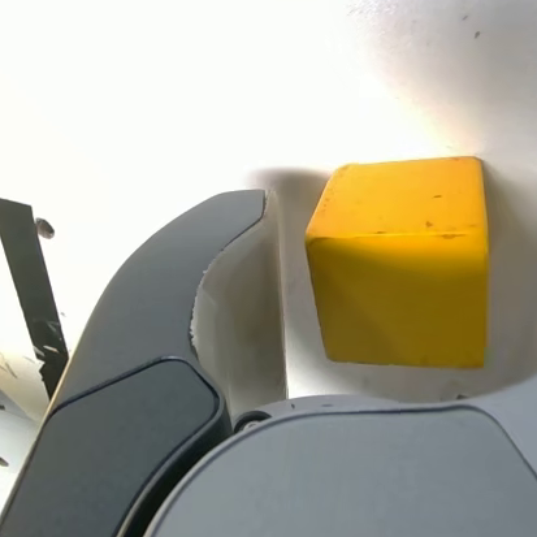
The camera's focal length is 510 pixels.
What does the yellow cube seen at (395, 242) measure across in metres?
0.038
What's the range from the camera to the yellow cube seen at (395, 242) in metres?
0.106
